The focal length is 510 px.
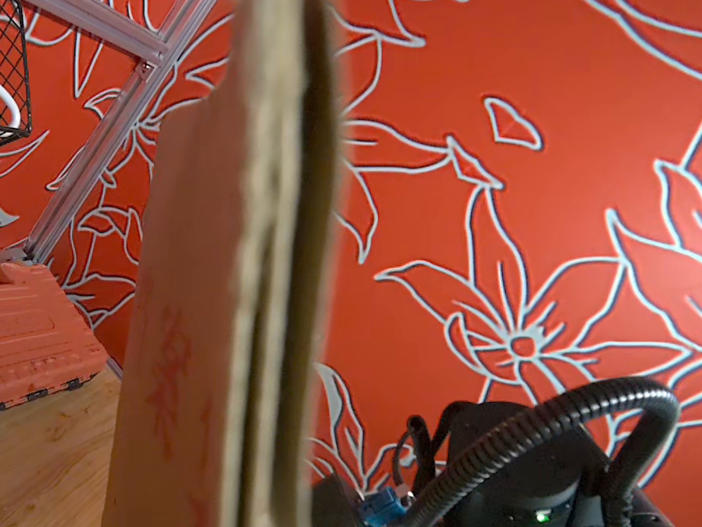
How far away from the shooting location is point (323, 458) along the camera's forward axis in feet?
2.631

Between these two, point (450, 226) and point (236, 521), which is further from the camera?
point (450, 226)

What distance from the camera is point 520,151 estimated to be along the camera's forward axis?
72.6 cm

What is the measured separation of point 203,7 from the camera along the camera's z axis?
74.9 cm

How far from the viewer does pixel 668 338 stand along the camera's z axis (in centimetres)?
72.6

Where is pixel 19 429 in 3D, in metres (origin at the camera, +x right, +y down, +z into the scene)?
(-0.397, 0.188, 0.529)

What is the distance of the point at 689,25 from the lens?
0.695 meters

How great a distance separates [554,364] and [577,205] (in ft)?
0.616

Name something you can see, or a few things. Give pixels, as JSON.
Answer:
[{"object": "bag", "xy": [229, 329]}]

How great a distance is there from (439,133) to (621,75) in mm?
195

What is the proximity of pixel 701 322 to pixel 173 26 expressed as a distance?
30.00 inches

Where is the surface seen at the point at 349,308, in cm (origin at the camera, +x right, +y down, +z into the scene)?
(-0.9, 6.3, 77.5)

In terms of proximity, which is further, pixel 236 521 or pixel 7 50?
pixel 7 50

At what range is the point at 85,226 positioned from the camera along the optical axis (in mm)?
816

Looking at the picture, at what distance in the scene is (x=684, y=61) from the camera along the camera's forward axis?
2.293ft

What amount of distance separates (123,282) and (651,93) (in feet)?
2.458

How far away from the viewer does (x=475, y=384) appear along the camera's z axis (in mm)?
760

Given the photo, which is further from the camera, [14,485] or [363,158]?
[363,158]
